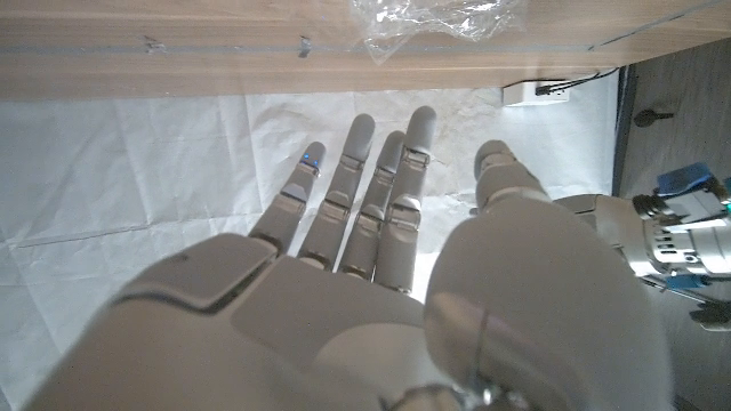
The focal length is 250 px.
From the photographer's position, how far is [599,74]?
60.3 cm

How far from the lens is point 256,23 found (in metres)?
0.26

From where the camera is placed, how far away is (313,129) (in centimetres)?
59.0

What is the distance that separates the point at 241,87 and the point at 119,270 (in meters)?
0.48

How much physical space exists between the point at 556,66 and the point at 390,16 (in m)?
0.44

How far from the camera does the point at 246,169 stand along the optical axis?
57.7cm

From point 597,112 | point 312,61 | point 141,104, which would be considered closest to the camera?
point 312,61

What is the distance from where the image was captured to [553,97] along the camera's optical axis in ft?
2.11

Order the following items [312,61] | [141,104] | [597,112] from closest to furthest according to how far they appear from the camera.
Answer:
[312,61] → [141,104] → [597,112]

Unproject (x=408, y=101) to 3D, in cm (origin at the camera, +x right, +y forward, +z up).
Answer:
(9.3, 62.6, 25.9)

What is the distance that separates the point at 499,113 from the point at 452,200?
0.26m

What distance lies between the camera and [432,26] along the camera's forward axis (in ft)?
0.91

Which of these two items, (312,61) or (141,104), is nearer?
(312,61)

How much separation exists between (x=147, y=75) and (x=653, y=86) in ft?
7.24

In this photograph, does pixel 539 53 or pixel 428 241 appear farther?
pixel 428 241

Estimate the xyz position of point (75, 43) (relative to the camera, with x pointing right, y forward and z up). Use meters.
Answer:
(-0.319, 0.275, 0.171)

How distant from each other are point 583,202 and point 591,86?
670mm

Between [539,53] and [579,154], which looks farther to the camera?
[579,154]

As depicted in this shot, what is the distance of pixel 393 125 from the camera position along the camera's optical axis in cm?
61.9

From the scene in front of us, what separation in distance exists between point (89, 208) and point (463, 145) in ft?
2.81

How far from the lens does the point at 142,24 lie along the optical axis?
0.24m

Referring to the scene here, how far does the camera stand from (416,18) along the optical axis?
26.1 cm

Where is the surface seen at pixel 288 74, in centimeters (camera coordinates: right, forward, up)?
(-14.1, 43.5, 22.2)
